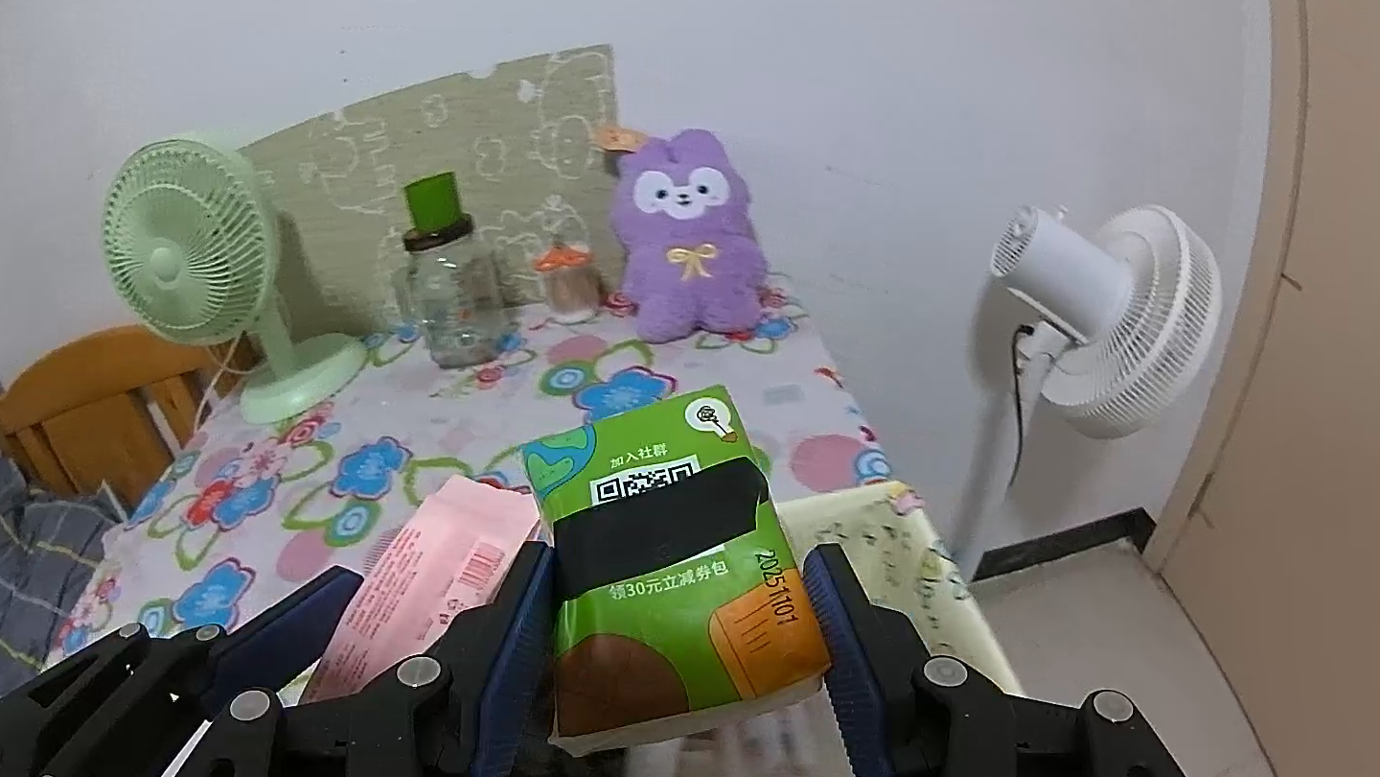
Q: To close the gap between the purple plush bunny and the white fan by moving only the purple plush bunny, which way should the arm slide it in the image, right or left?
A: right
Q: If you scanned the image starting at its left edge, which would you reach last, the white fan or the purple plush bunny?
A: the white fan
